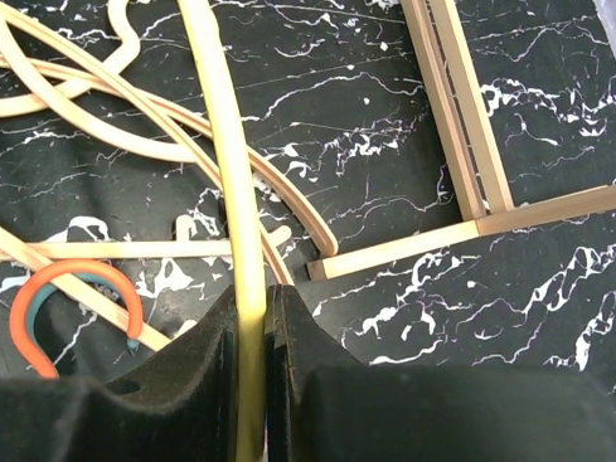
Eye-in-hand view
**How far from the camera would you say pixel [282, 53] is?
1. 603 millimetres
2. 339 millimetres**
2

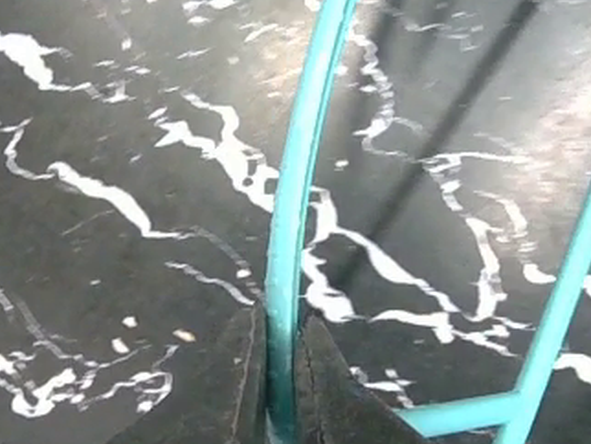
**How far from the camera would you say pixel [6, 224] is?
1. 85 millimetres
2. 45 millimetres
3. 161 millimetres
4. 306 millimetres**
4

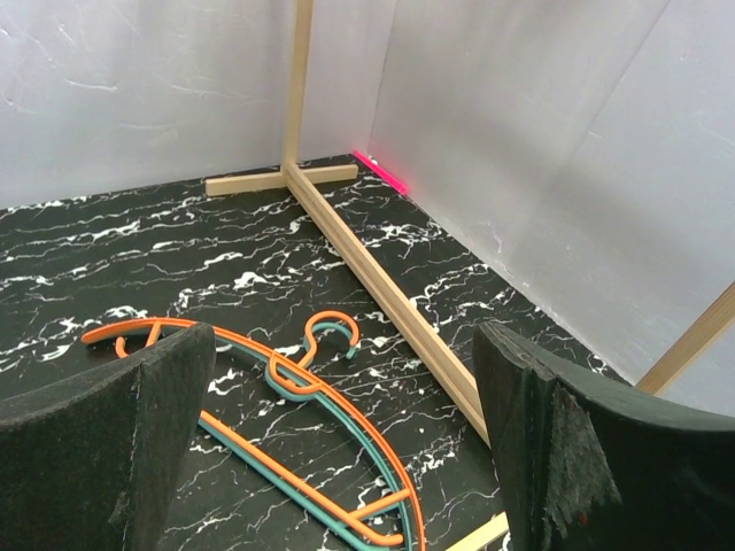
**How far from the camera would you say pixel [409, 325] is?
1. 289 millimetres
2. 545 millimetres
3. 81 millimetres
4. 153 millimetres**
2

